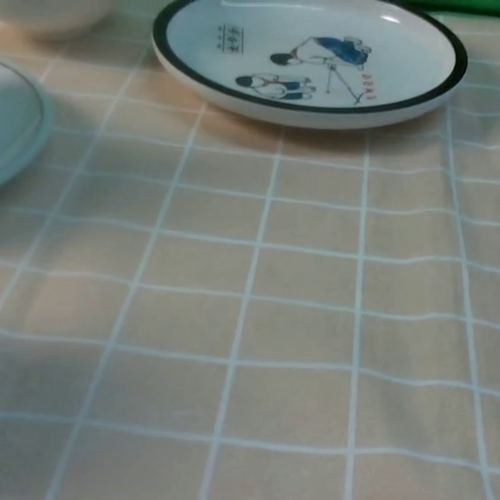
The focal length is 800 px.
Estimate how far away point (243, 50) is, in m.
0.503
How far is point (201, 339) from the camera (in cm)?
31.8
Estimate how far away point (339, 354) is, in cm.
31.8
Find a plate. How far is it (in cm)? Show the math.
Pixel: (324, 64)
Edge pixels: (163, 64), (466, 64)
Size in pixels = 466 - 163 = 303 px
Physical size ≈ 17.6 cm
Depth = focal length × physical size / size in pixels = 800 × 17.6 / 303 = 46.5 cm
